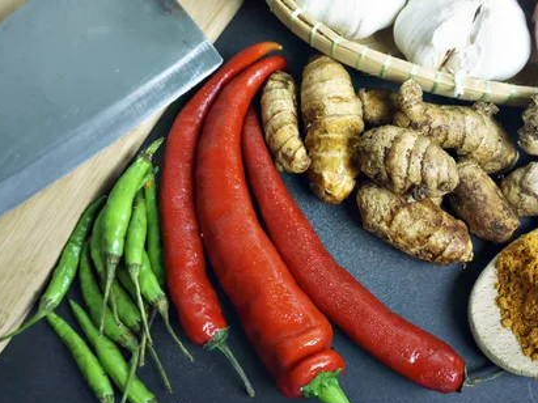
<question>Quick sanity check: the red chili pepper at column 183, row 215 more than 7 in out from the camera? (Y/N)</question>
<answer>Y</answer>
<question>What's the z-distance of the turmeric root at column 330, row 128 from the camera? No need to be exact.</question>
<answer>12 in</answer>
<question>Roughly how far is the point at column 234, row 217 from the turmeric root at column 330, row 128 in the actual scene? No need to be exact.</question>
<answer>2 in</answer>
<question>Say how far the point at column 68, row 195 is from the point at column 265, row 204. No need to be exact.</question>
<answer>3 in</answer>
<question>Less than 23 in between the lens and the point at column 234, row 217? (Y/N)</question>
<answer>Y</answer>
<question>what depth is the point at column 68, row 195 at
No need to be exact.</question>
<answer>13 in</answer>
